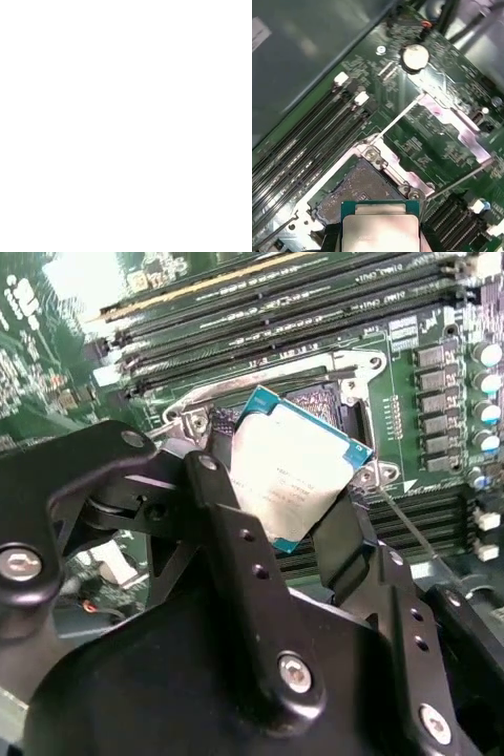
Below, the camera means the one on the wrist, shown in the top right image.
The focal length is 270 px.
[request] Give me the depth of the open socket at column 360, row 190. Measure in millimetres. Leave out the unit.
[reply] 202
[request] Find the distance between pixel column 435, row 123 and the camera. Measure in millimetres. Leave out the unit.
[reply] 213
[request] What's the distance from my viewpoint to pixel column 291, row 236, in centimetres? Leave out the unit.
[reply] 19.9
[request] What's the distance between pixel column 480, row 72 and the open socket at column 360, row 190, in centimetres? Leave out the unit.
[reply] 13.4
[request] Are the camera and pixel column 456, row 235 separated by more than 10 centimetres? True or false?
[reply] true
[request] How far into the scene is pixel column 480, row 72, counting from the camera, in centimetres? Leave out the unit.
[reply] 21.8
